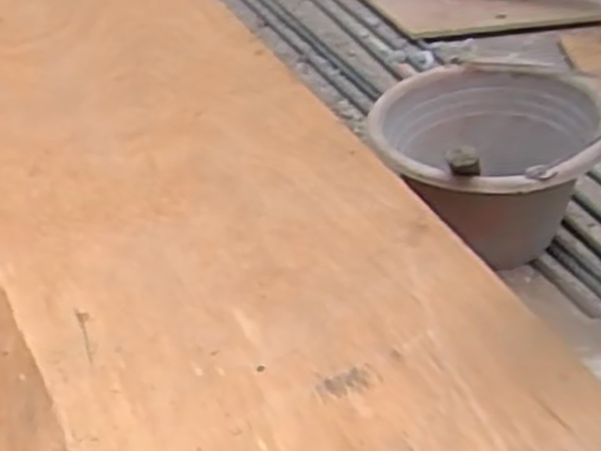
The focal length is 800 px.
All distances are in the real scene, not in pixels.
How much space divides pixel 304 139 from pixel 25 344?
353 mm

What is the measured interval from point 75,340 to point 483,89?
555 millimetres

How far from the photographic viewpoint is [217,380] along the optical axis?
60.2 centimetres

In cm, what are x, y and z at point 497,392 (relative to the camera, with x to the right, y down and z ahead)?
(13.4, 11.4, 53.8)

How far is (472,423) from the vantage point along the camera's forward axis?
51.5 cm

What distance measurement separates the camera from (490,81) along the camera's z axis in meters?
0.947

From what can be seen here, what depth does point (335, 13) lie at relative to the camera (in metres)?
1.679

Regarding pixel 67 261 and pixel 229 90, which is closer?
pixel 67 261

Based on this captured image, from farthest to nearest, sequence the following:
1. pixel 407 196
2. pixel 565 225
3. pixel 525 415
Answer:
pixel 565 225, pixel 407 196, pixel 525 415

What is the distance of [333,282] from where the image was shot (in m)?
0.658

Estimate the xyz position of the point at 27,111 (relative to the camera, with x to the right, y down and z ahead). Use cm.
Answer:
(-36.9, -15.3, 107.9)

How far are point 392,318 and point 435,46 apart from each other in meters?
1.001

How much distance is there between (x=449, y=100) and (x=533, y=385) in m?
0.490

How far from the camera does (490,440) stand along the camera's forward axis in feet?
1.657

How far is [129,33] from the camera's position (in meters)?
1.238

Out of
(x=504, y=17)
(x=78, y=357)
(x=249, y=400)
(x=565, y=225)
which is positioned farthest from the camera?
(x=504, y=17)

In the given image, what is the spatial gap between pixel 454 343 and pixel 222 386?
176mm

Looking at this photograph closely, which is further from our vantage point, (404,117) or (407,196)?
(404,117)

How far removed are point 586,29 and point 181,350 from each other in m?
1.259

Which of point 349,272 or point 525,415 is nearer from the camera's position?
point 525,415

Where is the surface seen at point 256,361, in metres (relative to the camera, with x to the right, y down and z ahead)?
(-0.034, 0.104, 0.606)

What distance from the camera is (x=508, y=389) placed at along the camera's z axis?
0.540 meters

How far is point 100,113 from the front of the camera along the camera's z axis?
1021 millimetres
